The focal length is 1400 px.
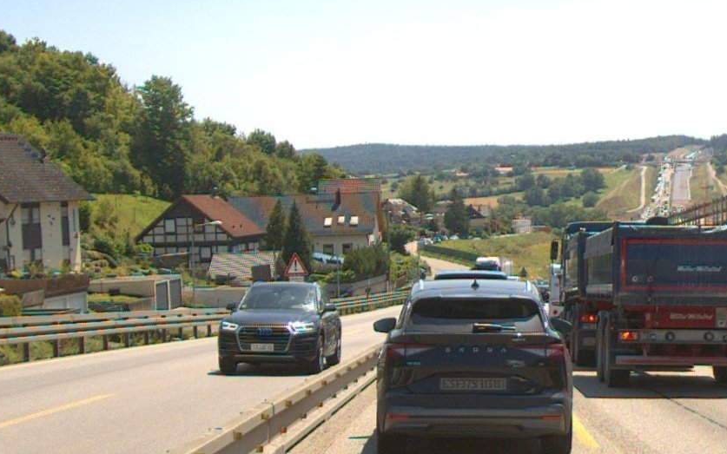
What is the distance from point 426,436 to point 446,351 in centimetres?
79

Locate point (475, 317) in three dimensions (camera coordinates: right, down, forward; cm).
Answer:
(98, 75, 1221)

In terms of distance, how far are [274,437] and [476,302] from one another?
2311 mm

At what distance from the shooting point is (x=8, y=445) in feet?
46.2

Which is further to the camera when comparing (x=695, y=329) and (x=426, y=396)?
(x=695, y=329)

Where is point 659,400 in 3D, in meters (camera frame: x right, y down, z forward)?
(4.12, 2.31, 19.20)

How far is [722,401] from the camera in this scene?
1920 cm

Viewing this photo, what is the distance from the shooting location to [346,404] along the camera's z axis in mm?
18725

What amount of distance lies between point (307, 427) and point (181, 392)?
21.4ft

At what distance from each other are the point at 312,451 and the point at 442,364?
2057mm

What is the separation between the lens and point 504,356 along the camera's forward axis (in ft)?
39.2

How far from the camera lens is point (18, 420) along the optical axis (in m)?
16.8

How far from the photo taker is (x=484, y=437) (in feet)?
40.0

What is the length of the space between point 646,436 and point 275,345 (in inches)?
491

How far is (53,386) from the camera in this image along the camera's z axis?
2221cm

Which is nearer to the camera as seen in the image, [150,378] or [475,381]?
[475,381]

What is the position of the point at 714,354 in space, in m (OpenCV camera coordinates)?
(5.64, 1.95, 22.12)

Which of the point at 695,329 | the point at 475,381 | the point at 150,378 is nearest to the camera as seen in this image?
the point at 475,381

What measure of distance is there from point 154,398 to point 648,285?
7.34 metres

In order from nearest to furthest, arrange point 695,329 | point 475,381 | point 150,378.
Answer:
point 475,381 → point 695,329 → point 150,378

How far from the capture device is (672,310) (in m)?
21.1

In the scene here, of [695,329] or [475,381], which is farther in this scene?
[695,329]

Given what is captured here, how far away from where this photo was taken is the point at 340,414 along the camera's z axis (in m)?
17.5
